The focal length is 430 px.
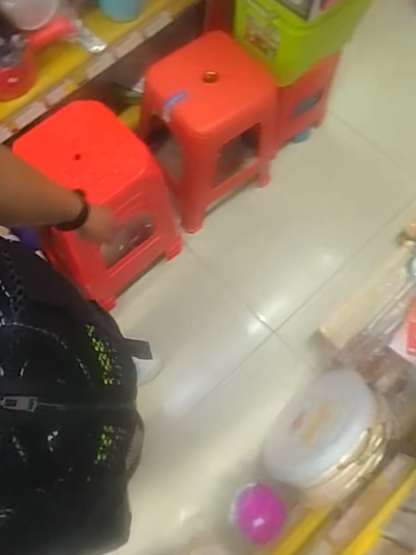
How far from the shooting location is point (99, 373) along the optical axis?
0.36 metres

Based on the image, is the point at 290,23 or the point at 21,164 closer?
the point at 21,164

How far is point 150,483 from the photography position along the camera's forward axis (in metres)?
1.48

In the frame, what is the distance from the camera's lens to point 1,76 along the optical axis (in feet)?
3.10

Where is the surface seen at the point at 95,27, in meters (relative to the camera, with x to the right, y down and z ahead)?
(-0.295, -0.652, 1.091)

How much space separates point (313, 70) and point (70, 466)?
1397mm

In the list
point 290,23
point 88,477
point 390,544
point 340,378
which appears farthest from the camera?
point 340,378

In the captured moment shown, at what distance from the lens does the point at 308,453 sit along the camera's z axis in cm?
118.6

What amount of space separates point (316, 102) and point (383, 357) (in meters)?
0.88

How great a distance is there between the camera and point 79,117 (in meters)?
1.00

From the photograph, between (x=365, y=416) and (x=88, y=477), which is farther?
(x=365, y=416)

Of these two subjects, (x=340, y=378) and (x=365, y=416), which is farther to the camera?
(x=340, y=378)

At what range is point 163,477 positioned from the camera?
1.49 m

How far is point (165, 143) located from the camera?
1588 millimetres

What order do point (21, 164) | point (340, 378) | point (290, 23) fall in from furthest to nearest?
point (340, 378) > point (290, 23) > point (21, 164)

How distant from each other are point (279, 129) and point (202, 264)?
1.818 feet

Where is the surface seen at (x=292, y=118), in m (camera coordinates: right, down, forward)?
(0.288, -0.560, 1.568)

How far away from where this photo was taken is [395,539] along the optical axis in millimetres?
892

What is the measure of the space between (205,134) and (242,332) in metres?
0.69

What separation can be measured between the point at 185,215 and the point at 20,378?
1.30m

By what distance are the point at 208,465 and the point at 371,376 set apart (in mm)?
596

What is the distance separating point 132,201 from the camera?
3.445ft

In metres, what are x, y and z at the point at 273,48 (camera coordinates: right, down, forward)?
(0.176, -0.638, 1.231)
